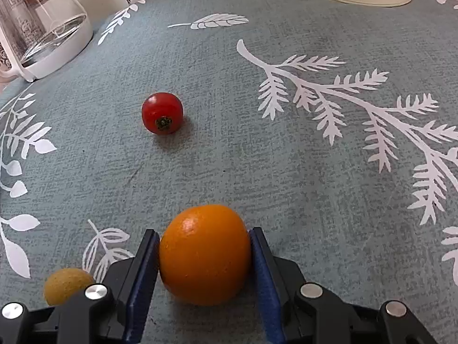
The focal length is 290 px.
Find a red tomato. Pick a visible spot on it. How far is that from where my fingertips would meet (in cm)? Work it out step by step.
Where the fingertips would meet: pixel (205, 242), depth: about 12.9 cm
Red tomato: pixel (161, 113), depth: about 18.5 cm
Ahead = object depth - fingertip depth = 18.5 - 12.9 = 5.6 cm
Right of the fingertips: about -2.8 cm
Down from the fingertips: about -6.9 cm
Straight-line distance = sqrt(ahead^2 + right^2 + down^2) = sqrt(5.6^2 + (-2.8)^2 + (-6.9)^2) = 9.3 cm
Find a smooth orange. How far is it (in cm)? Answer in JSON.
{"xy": [204, 254], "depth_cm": 9.9}
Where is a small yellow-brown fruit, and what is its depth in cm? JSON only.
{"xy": [66, 284], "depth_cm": 11.9}
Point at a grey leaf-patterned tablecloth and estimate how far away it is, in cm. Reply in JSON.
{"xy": [346, 191], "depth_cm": 12.5}
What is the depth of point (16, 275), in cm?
15.7
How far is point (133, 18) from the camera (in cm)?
41.5
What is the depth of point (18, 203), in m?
0.205
